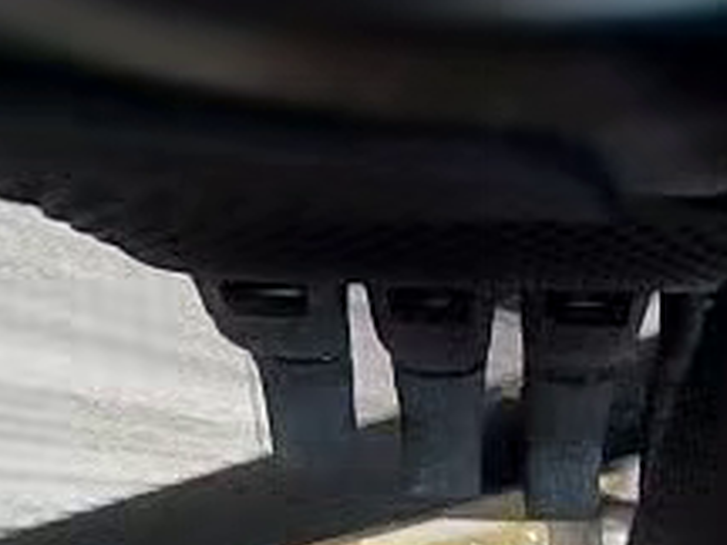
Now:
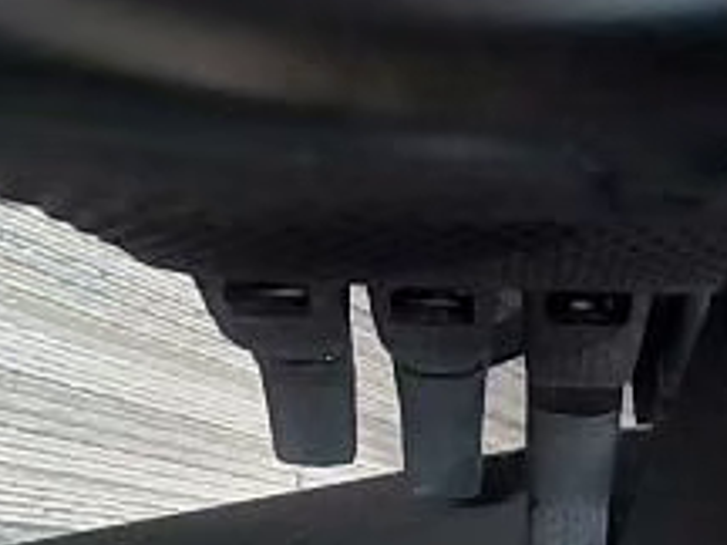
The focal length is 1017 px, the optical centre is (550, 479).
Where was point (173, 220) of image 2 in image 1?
on the gripper
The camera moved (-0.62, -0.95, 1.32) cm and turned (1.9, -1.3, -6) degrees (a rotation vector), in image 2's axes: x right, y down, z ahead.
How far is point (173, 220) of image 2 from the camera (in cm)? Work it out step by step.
Match in image 1: it moves with the camera, so can't triangulate
Estimated depth ≈ 7.1 cm
